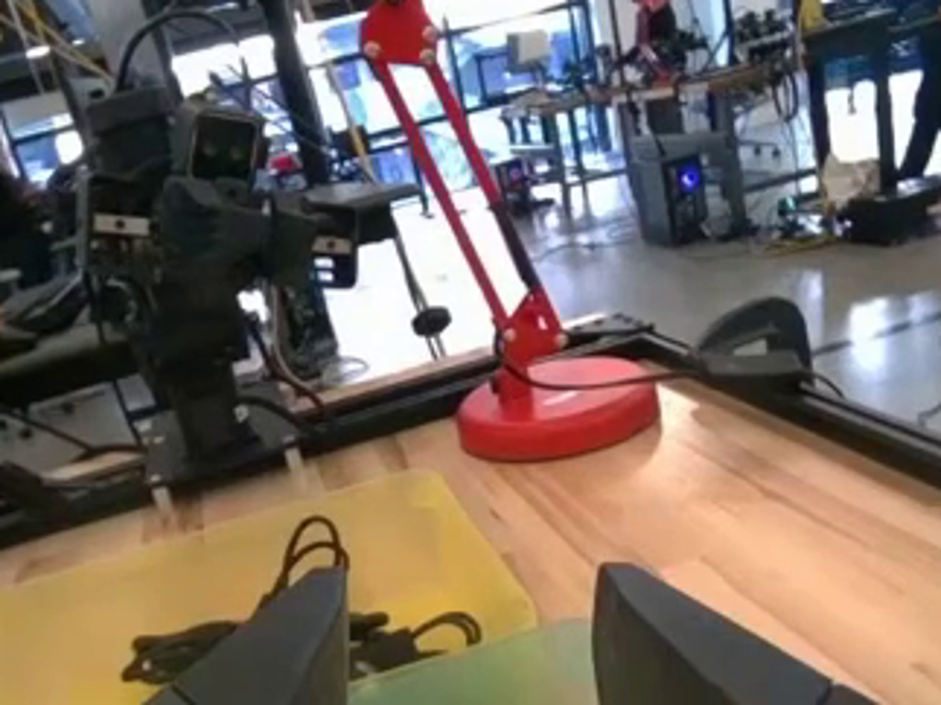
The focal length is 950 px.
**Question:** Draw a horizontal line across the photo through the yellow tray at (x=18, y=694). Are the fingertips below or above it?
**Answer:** Above

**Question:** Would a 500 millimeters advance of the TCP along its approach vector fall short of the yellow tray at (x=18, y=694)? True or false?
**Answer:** False

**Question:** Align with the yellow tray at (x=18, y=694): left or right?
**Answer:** Left

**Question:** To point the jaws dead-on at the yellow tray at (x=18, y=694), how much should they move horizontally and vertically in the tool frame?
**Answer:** Left: 199 millimeters; down: 233 millimeters

